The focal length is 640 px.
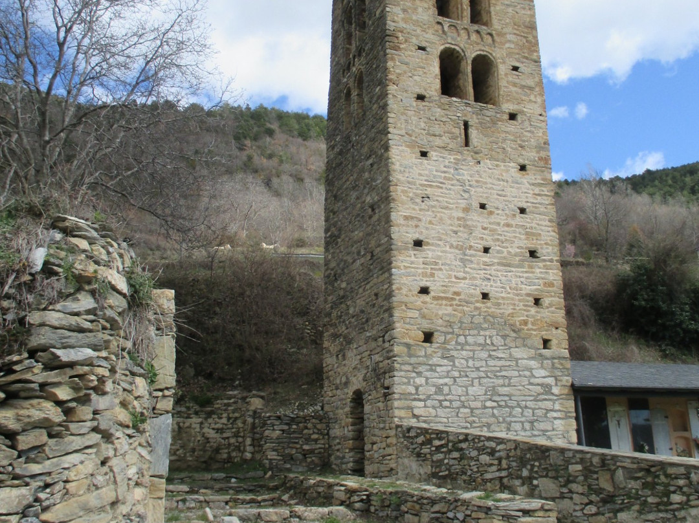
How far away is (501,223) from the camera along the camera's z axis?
1188 centimetres

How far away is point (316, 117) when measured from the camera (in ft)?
206

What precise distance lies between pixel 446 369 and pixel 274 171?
39.1 m

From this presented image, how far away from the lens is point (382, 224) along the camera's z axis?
11.5m

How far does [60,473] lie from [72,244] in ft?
4.66

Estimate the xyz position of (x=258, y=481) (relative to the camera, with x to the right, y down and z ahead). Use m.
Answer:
(-1.73, 4.18, 12.22)

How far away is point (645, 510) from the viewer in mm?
6312

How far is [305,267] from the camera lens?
72.1ft

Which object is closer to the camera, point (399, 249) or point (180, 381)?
point (399, 249)

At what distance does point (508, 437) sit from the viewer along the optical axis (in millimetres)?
8109

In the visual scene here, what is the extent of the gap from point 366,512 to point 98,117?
6.86m

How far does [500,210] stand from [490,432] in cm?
405

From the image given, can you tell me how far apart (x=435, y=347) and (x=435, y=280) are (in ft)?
3.87

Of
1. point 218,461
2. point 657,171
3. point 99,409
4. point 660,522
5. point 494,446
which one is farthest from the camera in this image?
point 657,171

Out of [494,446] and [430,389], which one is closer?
[494,446]

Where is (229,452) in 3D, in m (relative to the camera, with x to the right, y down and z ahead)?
(-2.63, 4.18, 14.12)

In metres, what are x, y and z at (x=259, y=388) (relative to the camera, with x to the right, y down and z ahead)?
(-2.27, 3.21, 16.33)

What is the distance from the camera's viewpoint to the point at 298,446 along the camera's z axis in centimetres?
1305

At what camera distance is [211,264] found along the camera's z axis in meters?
18.2

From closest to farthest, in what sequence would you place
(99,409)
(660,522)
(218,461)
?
(99,409), (660,522), (218,461)

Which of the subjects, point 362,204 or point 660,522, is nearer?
point 660,522

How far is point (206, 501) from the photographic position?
32.7 feet

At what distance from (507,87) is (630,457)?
850 centimetres
